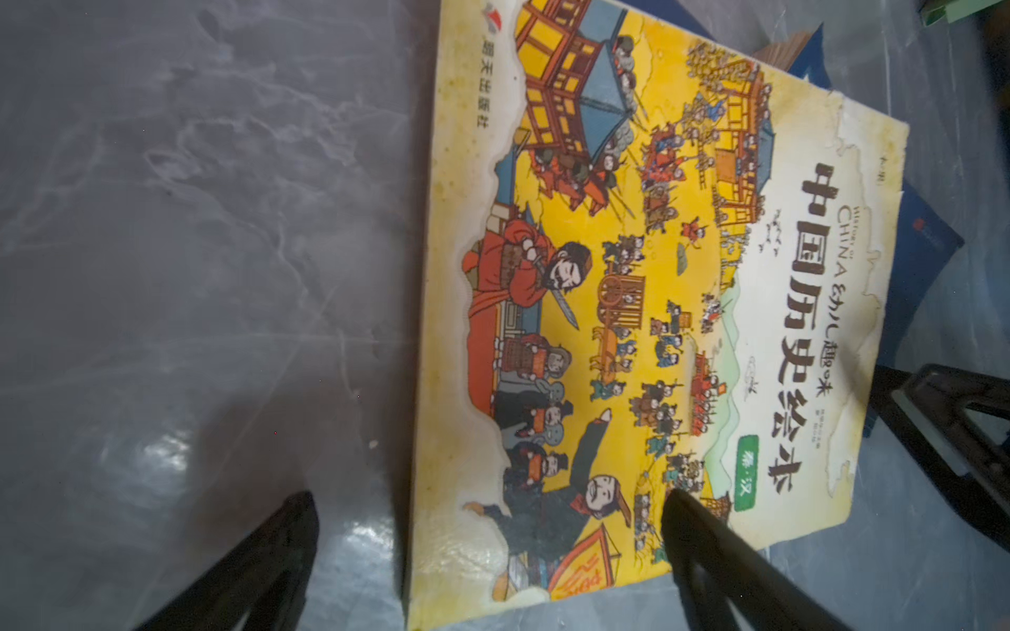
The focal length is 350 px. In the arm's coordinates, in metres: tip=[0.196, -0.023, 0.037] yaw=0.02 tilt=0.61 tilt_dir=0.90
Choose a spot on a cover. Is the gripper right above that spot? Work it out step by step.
Cover: pixel (664, 202)
Where the gripper would land: (471, 491)
Error right in the picture ≈ 0.072 m
Error up in the picture ≈ 0.087 m
Picture right, in the arm's axes = (cos(yaw), sin(yaw)) = (cos(0.02), sin(0.02)) = (1.000, 0.020)
Picture up, in the arm's axes = (-sin(yaw), cos(yaw)) = (-0.020, 1.000)
Move = error right * picture right + error up * picture up = 0.072 * (1.000, 0.020) + 0.087 * (-0.020, 1.000) = (0.070, 0.088) m
Goal = tip + move = (0.196, -0.023) + (0.070, 0.088) = (0.266, 0.065) m
Distance to move = sqrt(0.070^2 + 0.088^2) = 0.112 m
Lined up (within 0.02 m)? 0.112 >= 0.02, so no
